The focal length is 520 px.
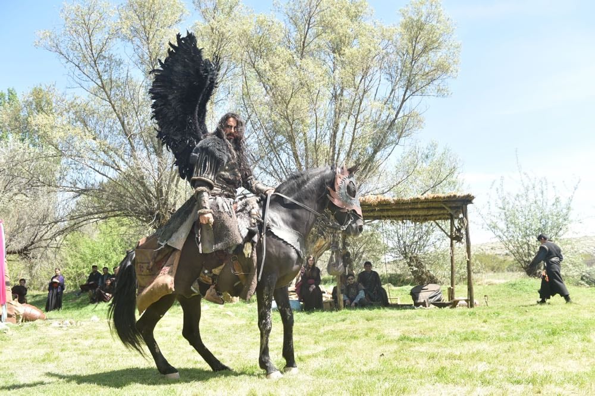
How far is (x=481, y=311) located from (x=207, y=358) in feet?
25.5

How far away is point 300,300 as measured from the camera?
587 inches

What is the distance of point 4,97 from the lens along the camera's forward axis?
4956cm

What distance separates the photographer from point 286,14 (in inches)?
824

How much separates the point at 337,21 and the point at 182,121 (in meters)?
15.3

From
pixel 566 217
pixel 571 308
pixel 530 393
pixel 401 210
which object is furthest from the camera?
pixel 566 217

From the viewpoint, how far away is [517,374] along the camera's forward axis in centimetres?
527

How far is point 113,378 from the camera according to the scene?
19.1 feet

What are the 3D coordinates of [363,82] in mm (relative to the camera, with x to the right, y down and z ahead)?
(2424, -4245, 19328)

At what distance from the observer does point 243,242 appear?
5453 millimetres

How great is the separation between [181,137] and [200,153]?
29.3 inches

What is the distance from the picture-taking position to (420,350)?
6961mm

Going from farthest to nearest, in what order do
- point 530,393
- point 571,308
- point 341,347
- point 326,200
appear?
point 571,308
point 341,347
point 326,200
point 530,393

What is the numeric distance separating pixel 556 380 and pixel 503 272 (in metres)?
24.7

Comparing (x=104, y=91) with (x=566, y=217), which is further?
(x=566, y=217)

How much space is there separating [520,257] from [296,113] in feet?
45.2

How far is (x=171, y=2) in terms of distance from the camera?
18703mm

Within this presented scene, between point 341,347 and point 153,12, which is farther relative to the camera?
point 153,12

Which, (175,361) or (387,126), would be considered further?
(387,126)

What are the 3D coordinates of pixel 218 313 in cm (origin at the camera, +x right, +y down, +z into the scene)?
(-217, 318, 1441)

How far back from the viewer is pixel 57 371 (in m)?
6.42

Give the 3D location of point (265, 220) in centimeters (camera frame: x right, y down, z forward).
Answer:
(-35, 24, 564)

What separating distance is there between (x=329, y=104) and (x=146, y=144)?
684cm
